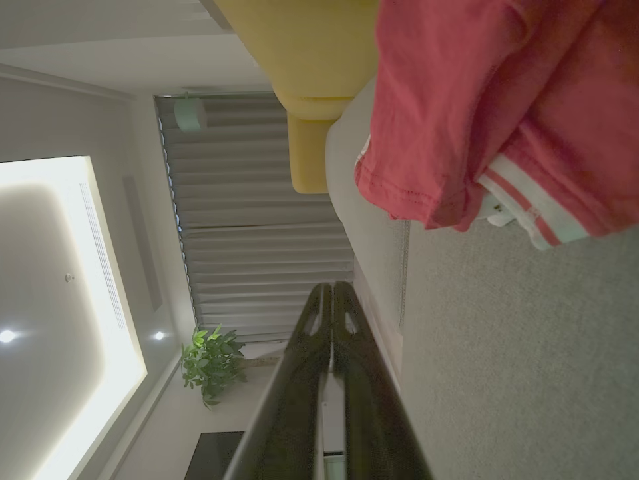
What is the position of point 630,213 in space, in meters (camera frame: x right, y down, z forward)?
(0.103, -0.009, 0.103)

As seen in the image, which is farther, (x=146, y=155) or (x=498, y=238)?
(x=146, y=155)

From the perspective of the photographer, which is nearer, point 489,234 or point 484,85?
point 484,85

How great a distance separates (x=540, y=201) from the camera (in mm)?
126

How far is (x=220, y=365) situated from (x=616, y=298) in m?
3.834

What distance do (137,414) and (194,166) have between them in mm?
2606

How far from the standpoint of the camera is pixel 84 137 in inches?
106.09

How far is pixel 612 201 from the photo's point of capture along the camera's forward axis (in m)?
0.107

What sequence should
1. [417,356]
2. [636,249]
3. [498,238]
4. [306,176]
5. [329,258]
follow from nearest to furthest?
[636,249] → [498,238] → [417,356] → [306,176] → [329,258]

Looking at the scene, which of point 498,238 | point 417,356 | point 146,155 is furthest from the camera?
point 146,155

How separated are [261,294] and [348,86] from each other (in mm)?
3258

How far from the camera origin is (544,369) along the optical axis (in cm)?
15.4

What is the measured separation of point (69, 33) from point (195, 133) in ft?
6.624

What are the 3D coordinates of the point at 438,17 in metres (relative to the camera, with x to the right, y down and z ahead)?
(0.050, -0.092, 0.140)

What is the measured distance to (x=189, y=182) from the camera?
12.112ft

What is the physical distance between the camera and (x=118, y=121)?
10.277 ft

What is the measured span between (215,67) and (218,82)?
55.9cm

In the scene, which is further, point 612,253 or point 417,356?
point 417,356

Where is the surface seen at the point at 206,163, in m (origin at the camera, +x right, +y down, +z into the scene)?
(-1.216, -0.825, 3.657)

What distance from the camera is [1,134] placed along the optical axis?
77.51 inches

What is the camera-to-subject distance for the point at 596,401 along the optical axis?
12.6cm

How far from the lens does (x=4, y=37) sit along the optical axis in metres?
1.559

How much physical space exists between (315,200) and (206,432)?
258.1 centimetres
